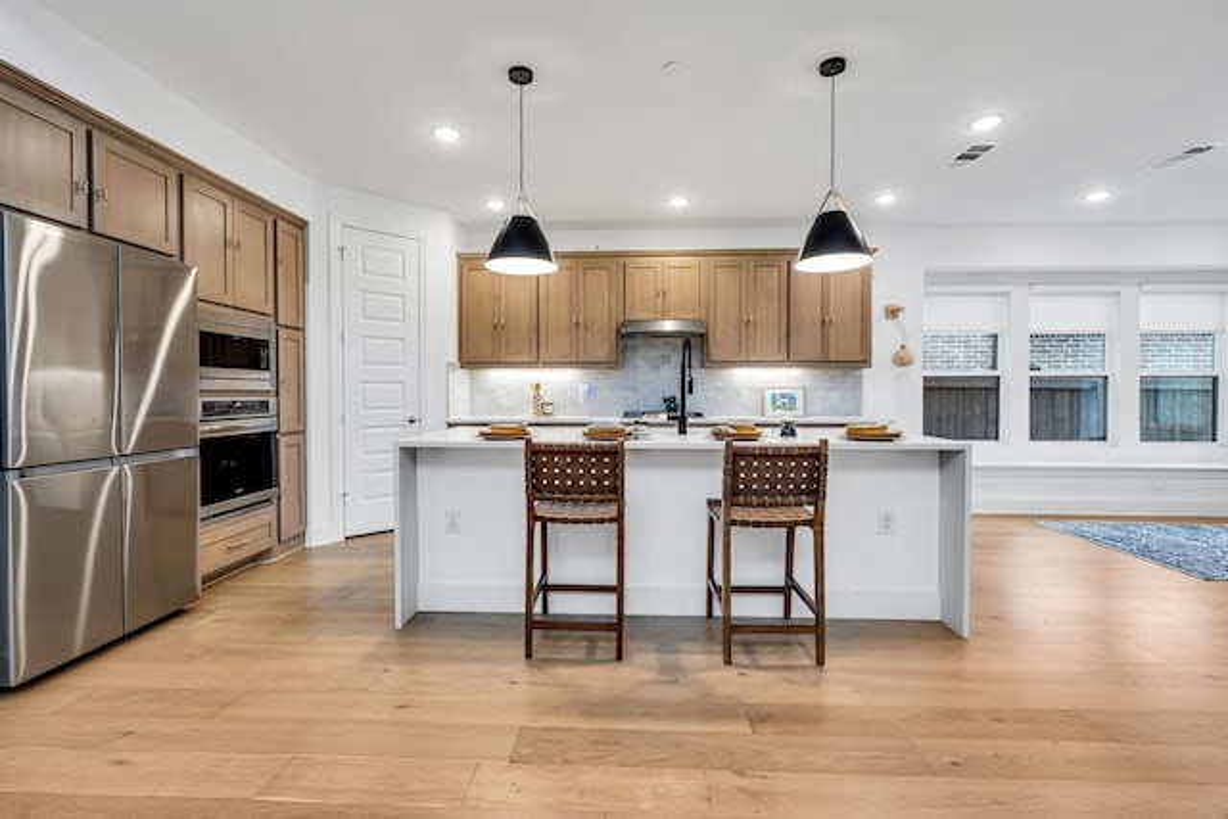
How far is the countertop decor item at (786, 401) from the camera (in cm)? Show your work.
Opposite edges: (763, 402), (804, 402)
Actual size ≈ 37.3 cm
Size in the image = 804 − 763 = 41 px
Focal length ≈ 570 px
Distance = focal length × actual size ÷ size in the image = 570 × 37.3 ÷ 41 = 518.6 cm
